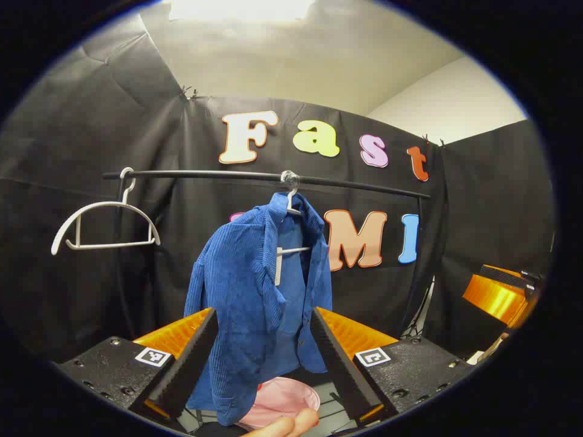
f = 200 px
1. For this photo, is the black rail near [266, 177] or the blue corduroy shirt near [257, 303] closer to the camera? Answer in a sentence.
The blue corduroy shirt is the nearer one.
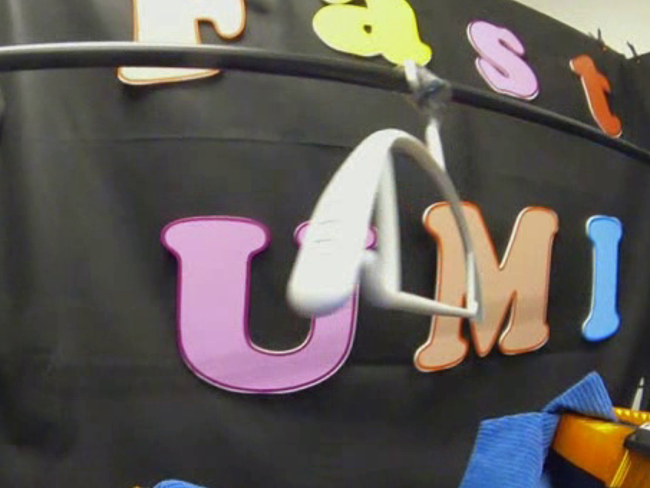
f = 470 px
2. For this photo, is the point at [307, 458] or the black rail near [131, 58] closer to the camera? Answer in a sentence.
The black rail near [131, 58] is the nearer one.
